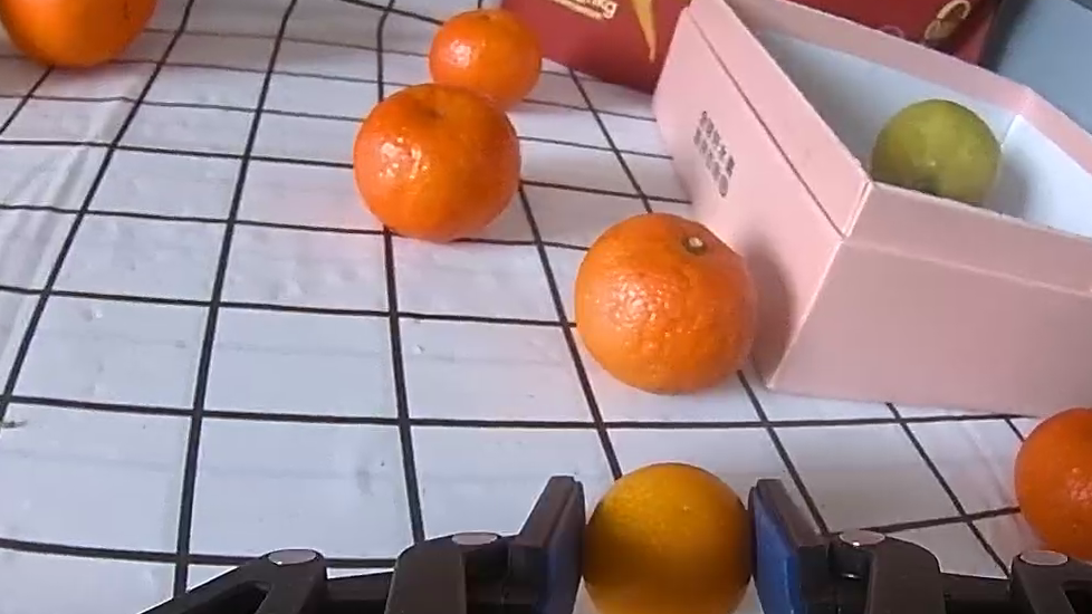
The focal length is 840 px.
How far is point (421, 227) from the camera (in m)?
0.228
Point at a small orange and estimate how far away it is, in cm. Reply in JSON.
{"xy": [436, 157], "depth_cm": 22.0}
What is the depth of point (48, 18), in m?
0.232
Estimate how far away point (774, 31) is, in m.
0.370
